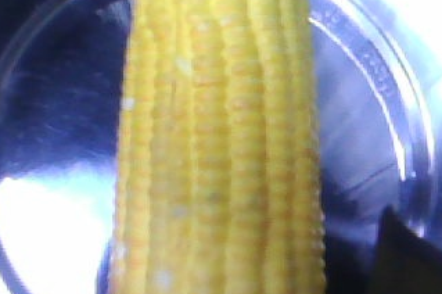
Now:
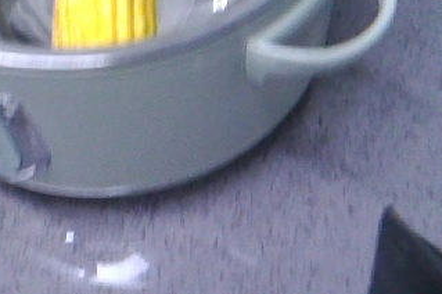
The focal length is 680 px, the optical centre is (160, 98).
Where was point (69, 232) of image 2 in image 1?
out of view
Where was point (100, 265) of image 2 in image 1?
out of view
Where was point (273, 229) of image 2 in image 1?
out of view
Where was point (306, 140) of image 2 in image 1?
out of view
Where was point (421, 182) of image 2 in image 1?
out of view
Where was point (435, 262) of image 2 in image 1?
on the gripper
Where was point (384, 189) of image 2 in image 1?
out of view
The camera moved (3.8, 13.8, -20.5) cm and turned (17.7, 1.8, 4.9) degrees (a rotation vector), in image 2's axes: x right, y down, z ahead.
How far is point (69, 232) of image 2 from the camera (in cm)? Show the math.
Match in image 1: out of view, so can't triangulate
Depth ≈ 35.7 cm
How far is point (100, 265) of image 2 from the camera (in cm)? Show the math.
Match in image 1: out of view, so can't triangulate
Depth ≈ 34.7 cm
